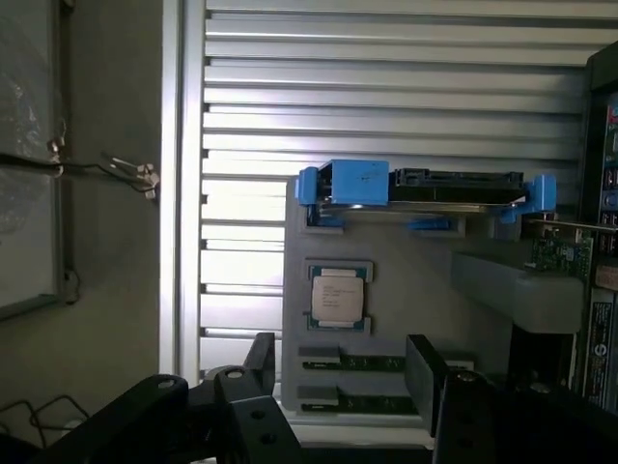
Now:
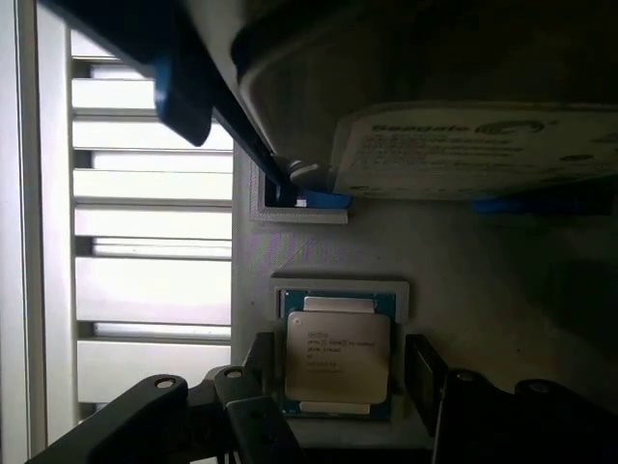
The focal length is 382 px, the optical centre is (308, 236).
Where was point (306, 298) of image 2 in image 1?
[322, 269]
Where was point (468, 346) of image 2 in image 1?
[403, 295]
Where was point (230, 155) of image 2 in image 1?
[284, 198]
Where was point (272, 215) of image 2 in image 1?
[306, 229]
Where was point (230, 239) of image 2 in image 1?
[283, 240]
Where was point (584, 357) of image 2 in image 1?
[460, 301]
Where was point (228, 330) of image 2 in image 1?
[281, 287]
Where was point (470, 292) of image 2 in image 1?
[404, 268]
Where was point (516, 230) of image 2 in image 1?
[426, 237]
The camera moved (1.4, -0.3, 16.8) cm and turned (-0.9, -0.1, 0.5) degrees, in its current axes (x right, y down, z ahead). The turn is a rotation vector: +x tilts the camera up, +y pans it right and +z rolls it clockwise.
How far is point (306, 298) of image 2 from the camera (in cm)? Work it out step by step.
In image 1: (322, 269)
Lens distortion: small
Corrected for the turn = (322, 269) rotated by (0.9, 0.1, -0.5) degrees = (323, 263)
Shift in y = 263 − 298 = -35 px
Pixels from centre = 263 − 236 = 27 px
Depth = (focal length × move down − pixels from centre × move ahead) / shift = (382 × (-0.3) − 27 × 16.8) / (-35) = (-114.6 − 453.6) / (-35) = -568.2 / (-35) = 16.2 cm
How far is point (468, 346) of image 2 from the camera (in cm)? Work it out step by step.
In image 1: (403, 295)
Lens distortion: small
Corrected for the turn = (403, 295) rotated by (0.9, 0.1, -0.5) degrees = (404, 288)
Shift in x = 404 − 468 = -64 px
Pixels from centre = 404 − 308 = 96 px
Depth = (focal length × move right − pixels from centre × move ahead) / shift = (382 × 1.4 − 96 × 16.8) / (-64) = (534.8 − 1612.8) / (-64) = -1078 / (-64) = 16.8 cm
